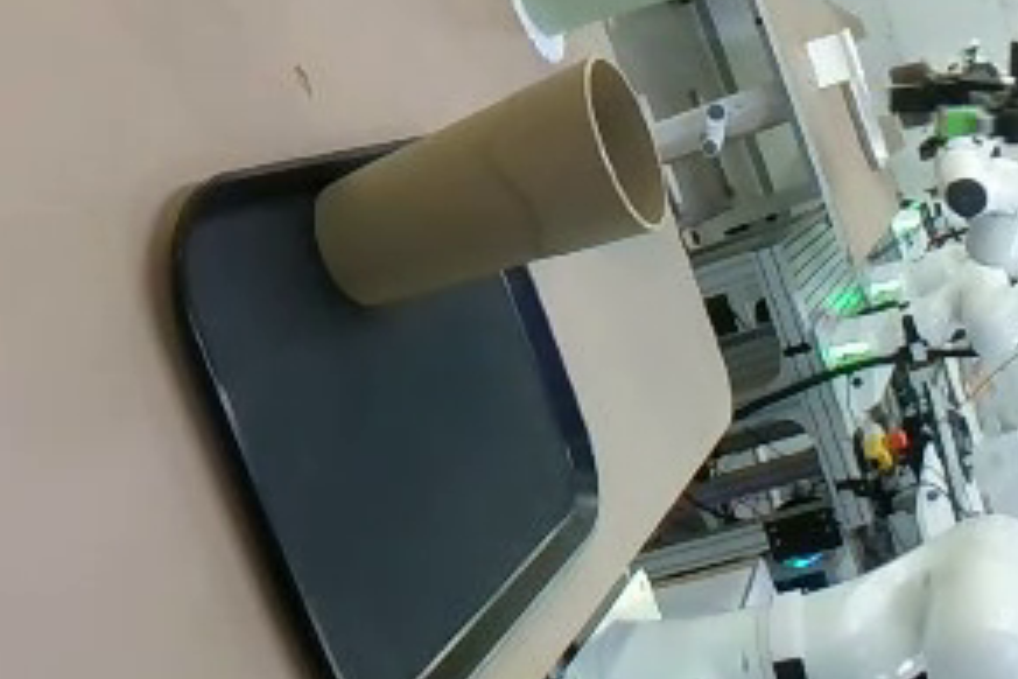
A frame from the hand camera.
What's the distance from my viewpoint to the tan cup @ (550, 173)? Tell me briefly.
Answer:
Relative to the camera, the tan cup @ (550, 173) sits at a depth of 54.9 cm.
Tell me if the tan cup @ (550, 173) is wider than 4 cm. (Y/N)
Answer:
Y
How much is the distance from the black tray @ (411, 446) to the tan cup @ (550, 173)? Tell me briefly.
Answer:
A string stretched from the black tray @ (411, 446) to the tan cup @ (550, 173) would measure 17.2 cm.
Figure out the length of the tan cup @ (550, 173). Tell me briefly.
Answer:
At its longest, the tan cup @ (550, 173) measures roughly 17.2 cm.
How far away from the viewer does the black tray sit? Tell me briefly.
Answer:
The depth of the black tray is 64.1 cm.
